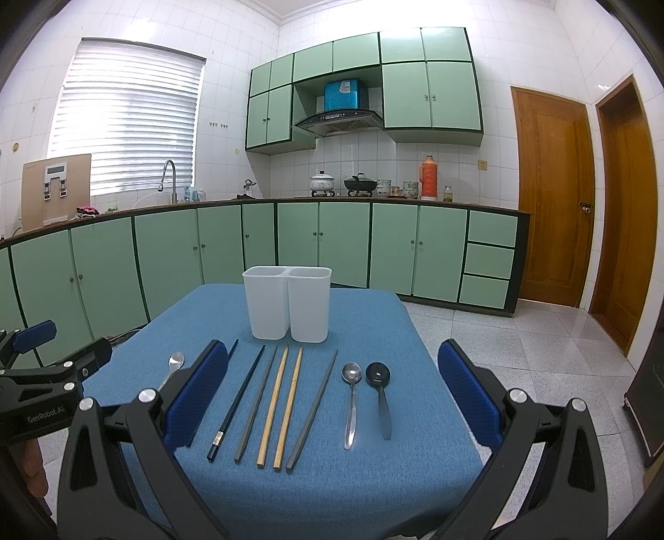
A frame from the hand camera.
- Compare the white two-compartment holder seen at 287,305 with the black spoon seen at 379,385: which one is closer to the camera? Answer in a sentence.
- Between the white two-compartment holder seen at 287,305 and the black spoon seen at 379,385, the lens is nearest to the black spoon.
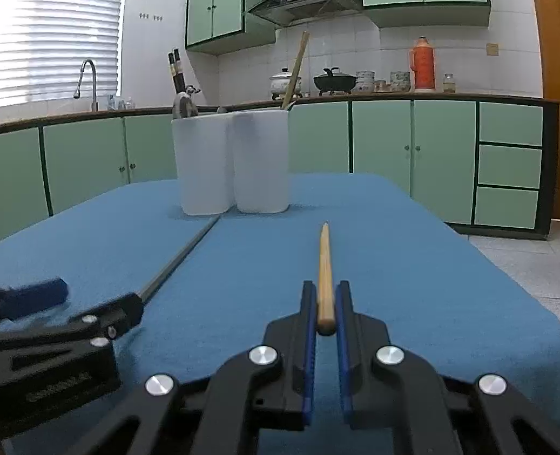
- Compare pixel 189,176 with the wooden chopstick seen at 324,273: which one is closer to the camera? Answer in a sentence.
- Between pixel 189,176 and the wooden chopstick seen at 324,273, the lens is nearest to the wooden chopstick seen at 324,273.
